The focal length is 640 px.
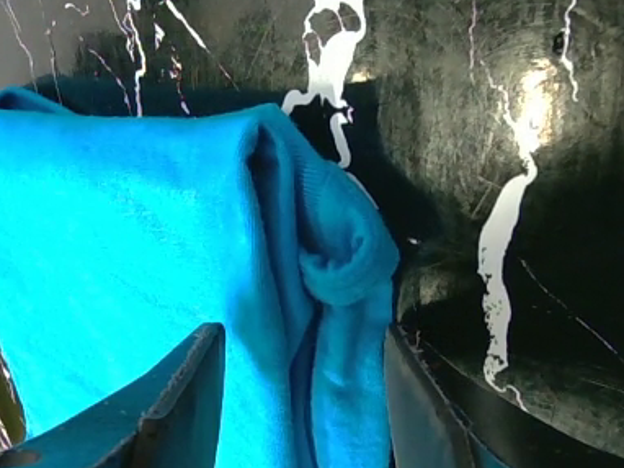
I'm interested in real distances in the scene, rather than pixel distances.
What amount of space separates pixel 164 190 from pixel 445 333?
0.231ft

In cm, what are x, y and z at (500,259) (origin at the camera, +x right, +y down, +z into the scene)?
(3.7, 0.5, 12.5)

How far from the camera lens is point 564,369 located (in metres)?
0.12

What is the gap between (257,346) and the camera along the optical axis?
0.474ft

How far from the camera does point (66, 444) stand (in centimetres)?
7.9

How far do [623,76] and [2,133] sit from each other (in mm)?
170

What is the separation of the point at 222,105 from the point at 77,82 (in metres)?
0.07

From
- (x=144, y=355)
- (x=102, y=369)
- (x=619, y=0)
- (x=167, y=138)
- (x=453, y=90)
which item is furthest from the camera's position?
(x=102, y=369)

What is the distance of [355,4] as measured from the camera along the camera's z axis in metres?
0.13

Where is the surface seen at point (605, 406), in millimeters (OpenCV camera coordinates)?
(56, 33, 120)

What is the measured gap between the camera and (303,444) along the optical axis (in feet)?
0.52

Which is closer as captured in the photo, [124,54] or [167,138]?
[167,138]

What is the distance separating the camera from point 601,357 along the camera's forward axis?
4.62 inches

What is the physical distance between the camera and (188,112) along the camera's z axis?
0.576ft

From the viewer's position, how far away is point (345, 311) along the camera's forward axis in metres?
0.14

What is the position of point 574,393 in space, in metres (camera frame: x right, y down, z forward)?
(0.051, 0.031, 0.124)

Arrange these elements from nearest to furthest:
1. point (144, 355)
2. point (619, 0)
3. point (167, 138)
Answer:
1. point (619, 0)
2. point (167, 138)
3. point (144, 355)

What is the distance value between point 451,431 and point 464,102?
62 mm

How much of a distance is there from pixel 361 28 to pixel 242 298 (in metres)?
0.06

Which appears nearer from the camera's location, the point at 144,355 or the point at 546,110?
the point at 546,110

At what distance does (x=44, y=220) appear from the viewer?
0.19m

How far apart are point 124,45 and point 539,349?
0.455ft

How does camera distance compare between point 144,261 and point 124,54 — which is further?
point 124,54
